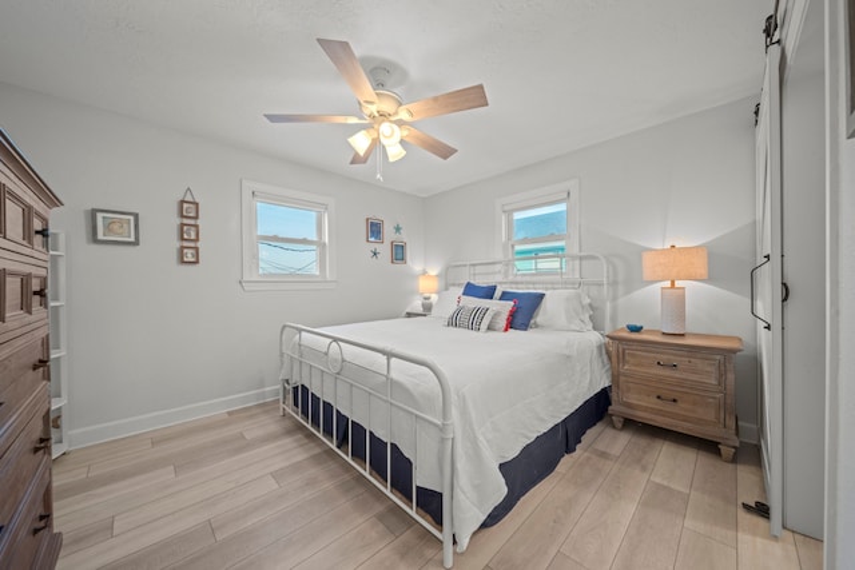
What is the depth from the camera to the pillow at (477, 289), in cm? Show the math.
Edge pixels: (463, 288), (495, 293)
Physical span across the view ≈ 32.7 cm
Apparent span = √((495 − 463)² + (293 − 288)²) = 32 px
Focal length ≈ 320 px
Depth = focal length × physical span / apparent span = 320 × 32.7 / 32 = 327.0 cm
